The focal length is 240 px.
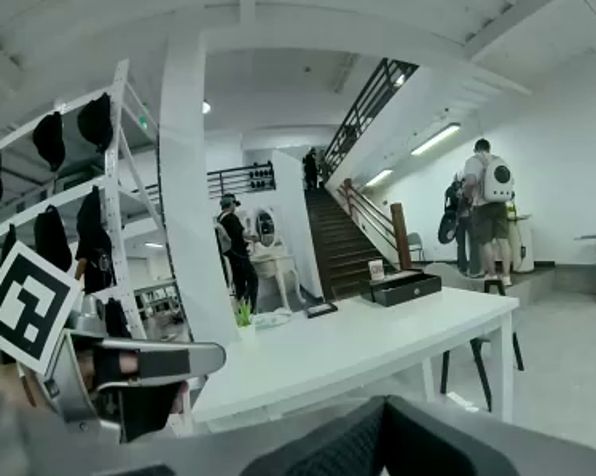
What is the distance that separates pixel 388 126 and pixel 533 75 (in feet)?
7.67

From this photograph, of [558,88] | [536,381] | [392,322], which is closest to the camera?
[392,322]

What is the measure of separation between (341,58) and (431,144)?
4.45 m

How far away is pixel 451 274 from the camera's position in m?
1.31

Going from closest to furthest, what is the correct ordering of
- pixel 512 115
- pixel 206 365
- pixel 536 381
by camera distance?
pixel 206 365
pixel 536 381
pixel 512 115

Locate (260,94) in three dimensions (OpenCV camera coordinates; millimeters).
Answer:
(-1350, -4371, 7414)

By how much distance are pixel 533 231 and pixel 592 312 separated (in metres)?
1.55

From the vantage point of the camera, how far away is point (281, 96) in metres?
7.52

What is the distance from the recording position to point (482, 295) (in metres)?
0.58

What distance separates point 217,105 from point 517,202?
25.990ft

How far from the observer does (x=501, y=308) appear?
17.68 inches

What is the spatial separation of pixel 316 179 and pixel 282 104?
272.0 cm

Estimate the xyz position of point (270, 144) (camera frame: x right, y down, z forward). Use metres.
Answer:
(-1.123, -3.439, 9.194)

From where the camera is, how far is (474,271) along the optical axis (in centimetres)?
268.0

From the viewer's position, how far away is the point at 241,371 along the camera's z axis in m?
0.53

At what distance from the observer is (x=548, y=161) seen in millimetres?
1960

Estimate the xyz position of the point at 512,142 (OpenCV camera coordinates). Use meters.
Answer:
(2.883, -1.561, 2.493)

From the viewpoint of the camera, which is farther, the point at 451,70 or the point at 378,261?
the point at 451,70

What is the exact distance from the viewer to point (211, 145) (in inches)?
316.76

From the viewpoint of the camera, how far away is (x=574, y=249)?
1.66 metres

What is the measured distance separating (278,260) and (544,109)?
13.770 feet

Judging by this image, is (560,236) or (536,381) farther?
(560,236)

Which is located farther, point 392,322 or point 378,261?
point 378,261
